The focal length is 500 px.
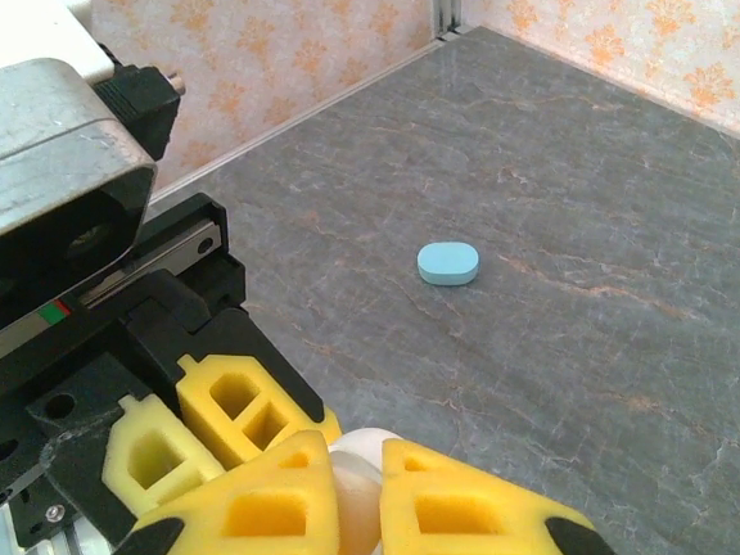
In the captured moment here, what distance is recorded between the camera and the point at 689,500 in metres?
0.36

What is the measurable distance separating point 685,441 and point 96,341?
42.1 cm

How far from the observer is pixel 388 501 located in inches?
2.68

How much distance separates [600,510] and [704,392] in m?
0.13

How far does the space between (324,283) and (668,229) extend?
35.5 cm

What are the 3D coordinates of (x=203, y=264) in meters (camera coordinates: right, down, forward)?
(-0.056, -0.005, 0.167)

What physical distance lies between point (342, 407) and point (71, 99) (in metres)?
0.39

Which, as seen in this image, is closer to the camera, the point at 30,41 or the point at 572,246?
the point at 30,41

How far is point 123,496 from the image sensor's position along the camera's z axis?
103mm

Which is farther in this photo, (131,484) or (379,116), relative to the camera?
(379,116)

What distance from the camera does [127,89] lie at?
0.09 m

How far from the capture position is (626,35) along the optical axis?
626 millimetres

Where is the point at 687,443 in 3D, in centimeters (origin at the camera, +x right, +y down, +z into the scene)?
(24.3, 12.7, 38.4)

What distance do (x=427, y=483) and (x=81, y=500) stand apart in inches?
2.93

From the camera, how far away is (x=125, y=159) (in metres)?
0.08

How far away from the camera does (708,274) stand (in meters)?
0.47

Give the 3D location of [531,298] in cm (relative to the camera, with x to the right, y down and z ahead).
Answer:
(15.4, 2.0, 48.1)

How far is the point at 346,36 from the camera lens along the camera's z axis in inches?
30.45

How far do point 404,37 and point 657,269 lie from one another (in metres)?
0.57

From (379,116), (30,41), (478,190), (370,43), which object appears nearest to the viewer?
(30,41)

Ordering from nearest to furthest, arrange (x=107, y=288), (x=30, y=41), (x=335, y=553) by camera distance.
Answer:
(x=335, y=553) < (x=30, y=41) < (x=107, y=288)

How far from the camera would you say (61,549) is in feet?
1.32

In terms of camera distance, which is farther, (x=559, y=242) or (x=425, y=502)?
(x=559, y=242)
